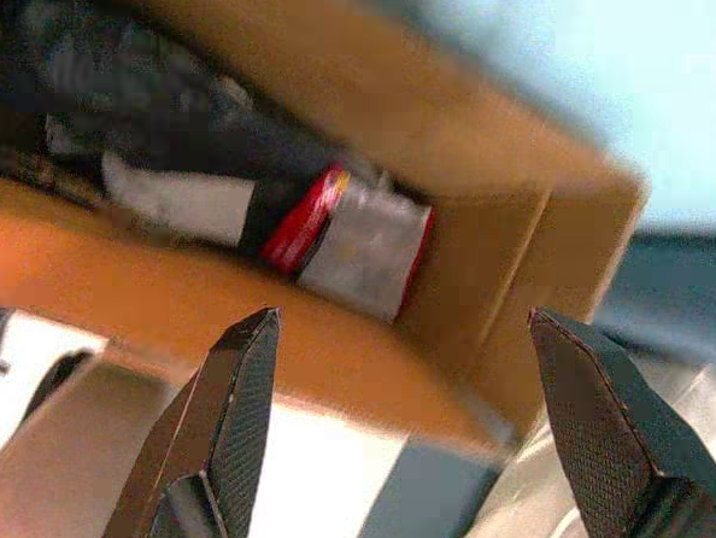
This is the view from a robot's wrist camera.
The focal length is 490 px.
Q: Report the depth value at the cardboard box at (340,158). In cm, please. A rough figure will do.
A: The z-distance from the camera to the cardboard box at (340,158) is 48 cm.
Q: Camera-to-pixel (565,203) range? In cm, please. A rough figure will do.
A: The distance from the camera to pixel (565,203) is 31 cm.
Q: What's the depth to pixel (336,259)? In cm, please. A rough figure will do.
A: The depth of pixel (336,259) is 51 cm.
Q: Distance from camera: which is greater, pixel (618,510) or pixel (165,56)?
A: From the camera's viewpoint, the farther of pixel (618,510) and pixel (165,56) is pixel (165,56).
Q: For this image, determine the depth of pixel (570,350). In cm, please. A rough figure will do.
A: In camera coordinates, pixel (570,350) has a depth of 9 cm.
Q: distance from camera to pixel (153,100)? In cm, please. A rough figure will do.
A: Along the camera's viewing axis, pixel (153,100) is 38 cm out.
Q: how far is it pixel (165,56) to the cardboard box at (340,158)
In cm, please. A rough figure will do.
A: Pixel (165,56) and the cardboard box at (340,158) are 18 cm apart.
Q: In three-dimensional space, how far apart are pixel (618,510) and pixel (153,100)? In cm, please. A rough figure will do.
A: From pixel (618,510) to pixel (153,100) it is 40 cm.
